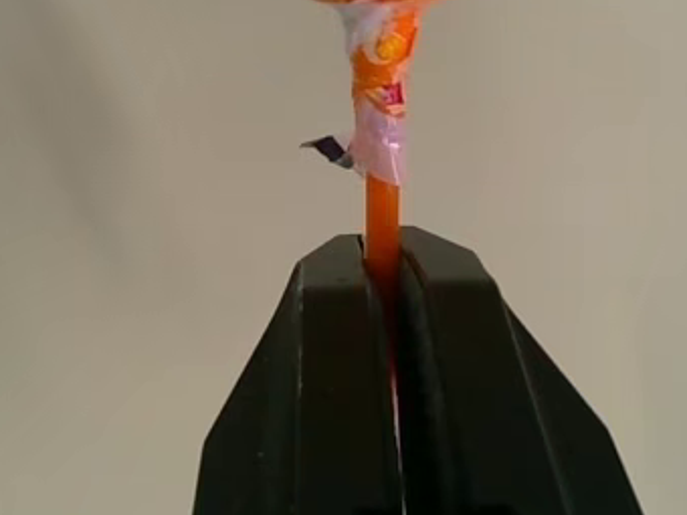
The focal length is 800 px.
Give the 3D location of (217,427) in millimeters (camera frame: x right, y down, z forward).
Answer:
(-11, 14, 70)

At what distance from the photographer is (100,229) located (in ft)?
0.510

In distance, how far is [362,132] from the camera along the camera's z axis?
0.311 ft

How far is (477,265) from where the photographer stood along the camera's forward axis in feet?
0.275

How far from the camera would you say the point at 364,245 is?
0.094m

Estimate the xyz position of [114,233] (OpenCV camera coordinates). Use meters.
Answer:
(-0.045, -0.005, 0.155)

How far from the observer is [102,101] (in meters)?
0.163

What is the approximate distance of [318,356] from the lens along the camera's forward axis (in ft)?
0.231

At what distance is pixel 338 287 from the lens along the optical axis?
79 mm

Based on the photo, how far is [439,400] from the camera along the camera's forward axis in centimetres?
6.8

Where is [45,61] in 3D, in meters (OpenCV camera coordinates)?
(-0.063, -0.041, 0.164)

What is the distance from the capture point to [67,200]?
15.8cm
